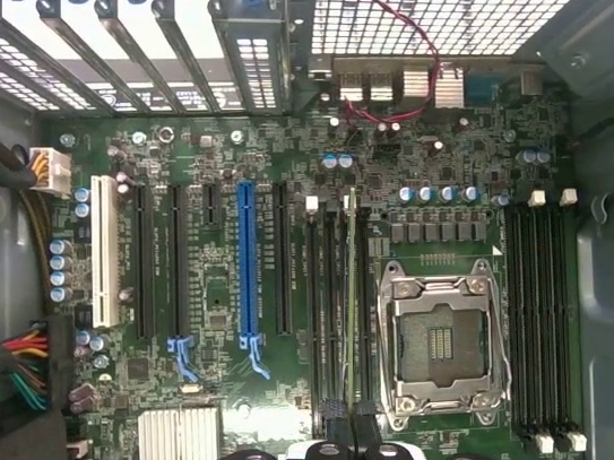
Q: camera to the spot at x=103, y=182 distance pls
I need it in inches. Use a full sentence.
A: Relative to the camera, the spot at x=103, y=182 sits at a depth of 10.2 inches.
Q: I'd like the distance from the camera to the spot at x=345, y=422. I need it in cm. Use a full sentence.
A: The camera sees the spot at x=345, y=422 at a depth of 11.9 centimetres.
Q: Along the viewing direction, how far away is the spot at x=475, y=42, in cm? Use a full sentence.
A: The distance from the camera to the spot at x=475, y=42 is 23.2 centimetres.
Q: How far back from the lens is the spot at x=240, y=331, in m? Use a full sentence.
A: The camera sees the spot at x=240, y=331 at a depth of 0.270 metres.
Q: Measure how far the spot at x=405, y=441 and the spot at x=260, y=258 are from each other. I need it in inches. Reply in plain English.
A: Straight-line distance, the spot at x=405, y=441 to the spot at x=260, y=258: 5.7 inches.
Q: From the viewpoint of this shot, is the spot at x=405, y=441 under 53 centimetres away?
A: Yes
